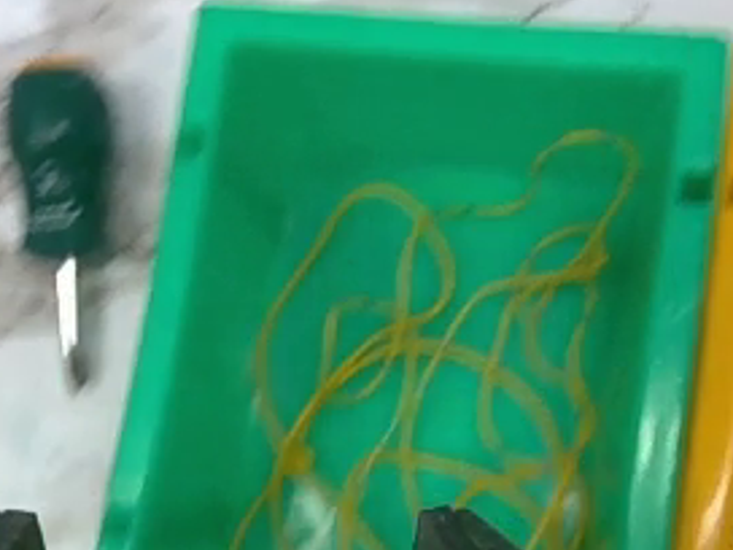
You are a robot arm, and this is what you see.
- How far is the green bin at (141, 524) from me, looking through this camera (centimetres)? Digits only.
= 22.9
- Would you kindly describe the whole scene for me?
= A green rectangular bin holding loose, thin yellow strands sits on a pale, marbled surface. To its left lies a small screwdriver with a dark green handle, and part of an orange-yellow object shows at the right edge. The photo is a little blurry, and dark tips that are probably the gripper's show at the bottom.
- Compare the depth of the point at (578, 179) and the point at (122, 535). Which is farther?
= point at (578, 179)
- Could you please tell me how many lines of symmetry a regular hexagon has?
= A regular hexagon has six lines of symmetry.
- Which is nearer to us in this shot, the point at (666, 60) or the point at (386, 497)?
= point at (666, 60)
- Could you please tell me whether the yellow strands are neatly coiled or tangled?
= Loosely tangled
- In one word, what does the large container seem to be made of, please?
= Plastic
